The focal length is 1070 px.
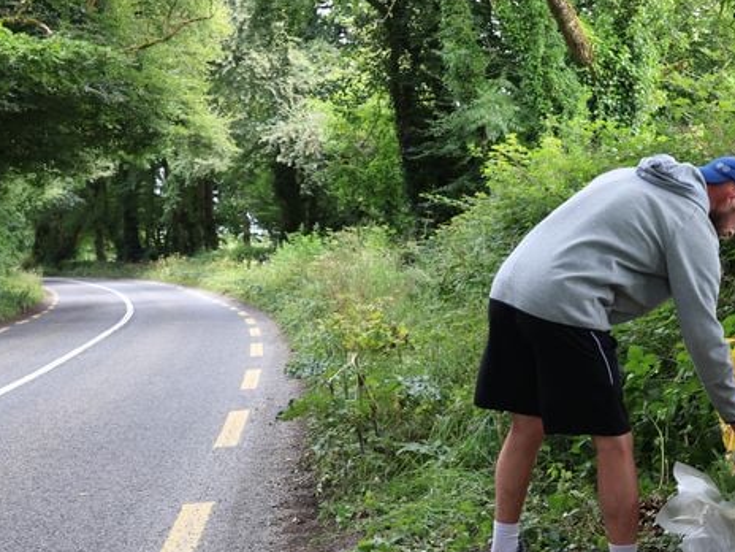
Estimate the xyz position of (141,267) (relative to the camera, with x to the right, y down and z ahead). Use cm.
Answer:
(-1105, -38, 5378)

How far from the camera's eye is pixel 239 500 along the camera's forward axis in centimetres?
644

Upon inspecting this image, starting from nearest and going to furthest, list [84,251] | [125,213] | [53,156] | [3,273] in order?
[53,156] → [3,273] → [125,213] → [84,251]

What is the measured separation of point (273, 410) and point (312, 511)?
3.73 meters

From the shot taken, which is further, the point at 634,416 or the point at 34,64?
the point at 34,64

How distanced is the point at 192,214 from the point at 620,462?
51.4 meters

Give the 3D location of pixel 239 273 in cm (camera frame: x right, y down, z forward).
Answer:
(-405, -5, 3485)

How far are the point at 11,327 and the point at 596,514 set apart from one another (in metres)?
18.9

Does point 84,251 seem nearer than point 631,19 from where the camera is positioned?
No

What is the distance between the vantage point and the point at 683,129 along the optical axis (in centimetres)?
725

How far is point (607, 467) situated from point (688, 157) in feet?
10.5

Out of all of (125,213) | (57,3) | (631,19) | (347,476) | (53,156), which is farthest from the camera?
(125,213)

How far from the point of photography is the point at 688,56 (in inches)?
850

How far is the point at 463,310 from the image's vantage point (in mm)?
9238

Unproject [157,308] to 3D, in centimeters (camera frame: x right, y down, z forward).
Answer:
(-495, 79, 2584)

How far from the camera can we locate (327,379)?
30.7 ft

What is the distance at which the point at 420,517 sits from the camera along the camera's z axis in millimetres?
5085

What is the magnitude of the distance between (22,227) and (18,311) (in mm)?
16705

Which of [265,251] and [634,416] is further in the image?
[265,251]

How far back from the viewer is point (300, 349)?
44.7 feet

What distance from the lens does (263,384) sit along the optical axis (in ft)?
37.4

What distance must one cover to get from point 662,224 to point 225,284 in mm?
30535

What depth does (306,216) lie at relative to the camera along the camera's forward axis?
42953mm
